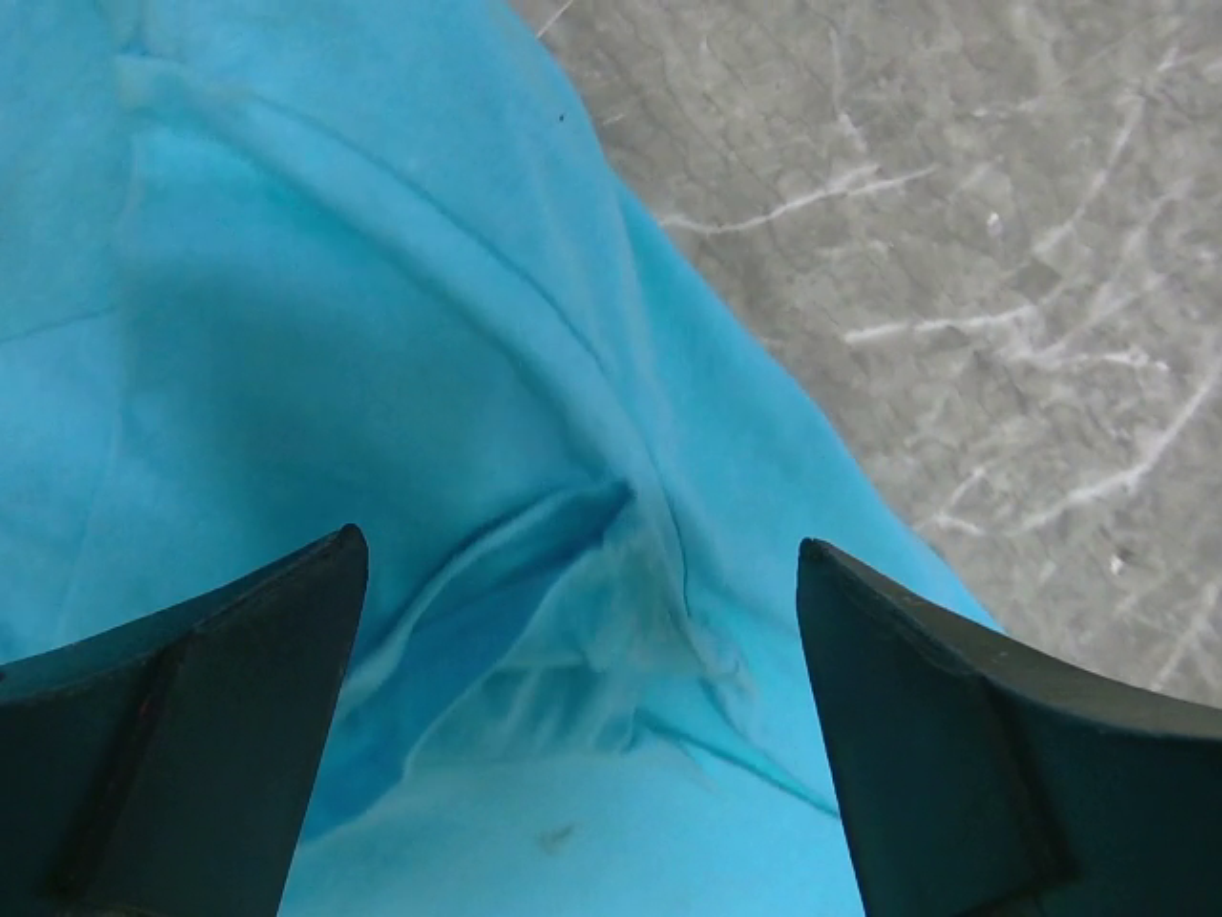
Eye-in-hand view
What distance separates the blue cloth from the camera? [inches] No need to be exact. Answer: Approx. 6 in
